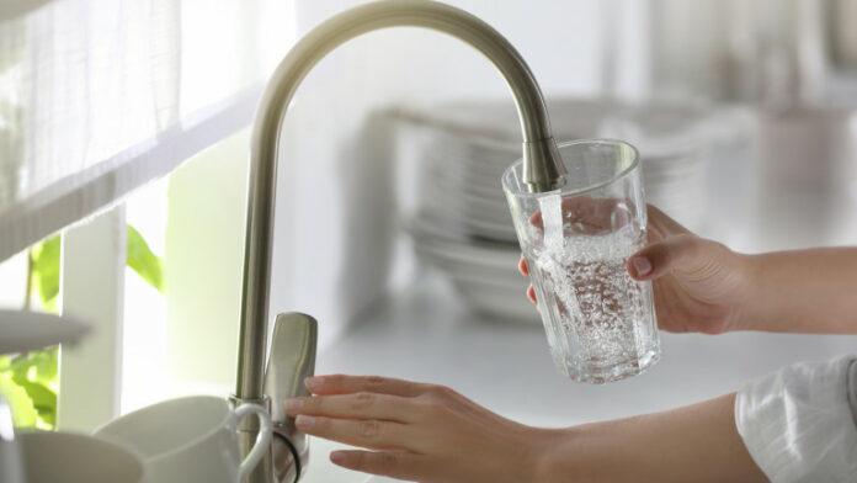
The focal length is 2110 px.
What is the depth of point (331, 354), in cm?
173.9
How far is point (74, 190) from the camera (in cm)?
121.8
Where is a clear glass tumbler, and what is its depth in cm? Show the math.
Position in the image: (589, 260)
Edges: (571, 142), (606, 381)
Span in the image = √((606 − 571)² + (381 − 142)²) = 242 px
Physical span ≈ 14.0 cm
Distance from the camera = focal length × physical span ÷ span in the image = 2110 × 14.0 ÷ 242 = 122.1 cm
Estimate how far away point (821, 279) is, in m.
1.466
